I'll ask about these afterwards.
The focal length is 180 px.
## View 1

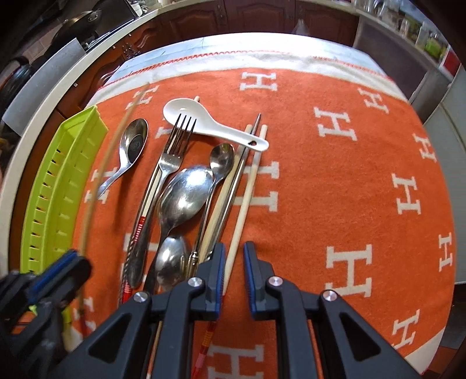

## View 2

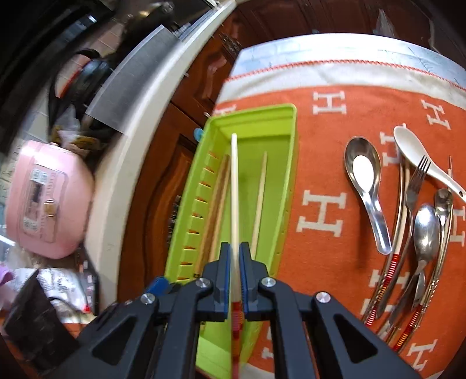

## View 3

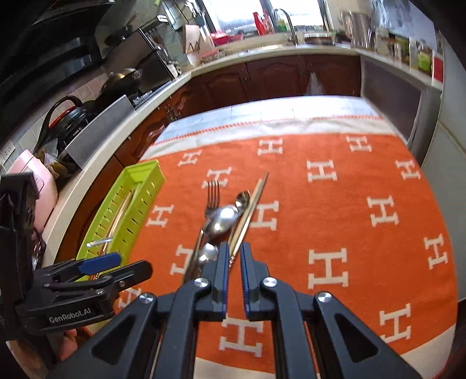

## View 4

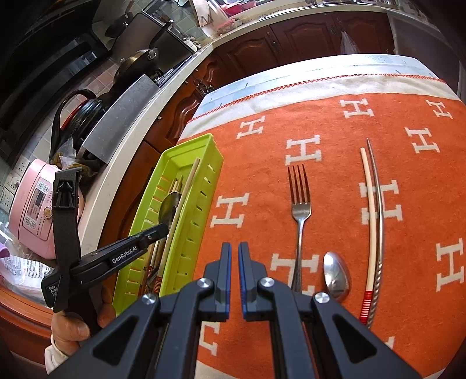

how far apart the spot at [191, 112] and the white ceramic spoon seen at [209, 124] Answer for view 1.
2.7 centimetres
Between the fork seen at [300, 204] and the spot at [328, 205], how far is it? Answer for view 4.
3.0 centimetres
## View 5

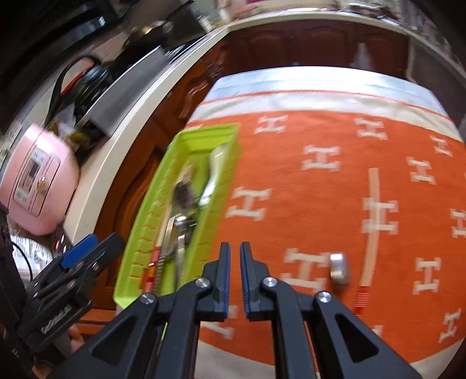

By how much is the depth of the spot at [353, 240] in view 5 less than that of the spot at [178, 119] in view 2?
17.9 centimetres
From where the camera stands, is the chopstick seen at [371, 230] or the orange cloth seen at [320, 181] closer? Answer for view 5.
The chopstick
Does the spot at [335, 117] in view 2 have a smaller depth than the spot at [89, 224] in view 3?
Yes
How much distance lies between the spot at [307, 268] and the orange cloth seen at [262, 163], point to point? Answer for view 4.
14.1 centimetres
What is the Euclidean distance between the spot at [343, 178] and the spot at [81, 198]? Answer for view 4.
54.7 centimetres
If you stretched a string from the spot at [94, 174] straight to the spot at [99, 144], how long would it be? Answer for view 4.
11.0 centimetres
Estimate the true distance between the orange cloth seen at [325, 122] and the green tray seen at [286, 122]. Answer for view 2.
5.2 centimetres
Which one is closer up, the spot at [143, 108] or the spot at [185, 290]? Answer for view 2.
The spot at [185, 290]
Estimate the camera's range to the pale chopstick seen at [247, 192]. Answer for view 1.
14.1 centimetres
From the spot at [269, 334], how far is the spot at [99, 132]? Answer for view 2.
44.8 centimetres
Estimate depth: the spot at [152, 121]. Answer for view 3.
63.1 centimetres
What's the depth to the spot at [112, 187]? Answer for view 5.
30.2 centimetres
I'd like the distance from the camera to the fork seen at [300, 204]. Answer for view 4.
17.3 centimetres
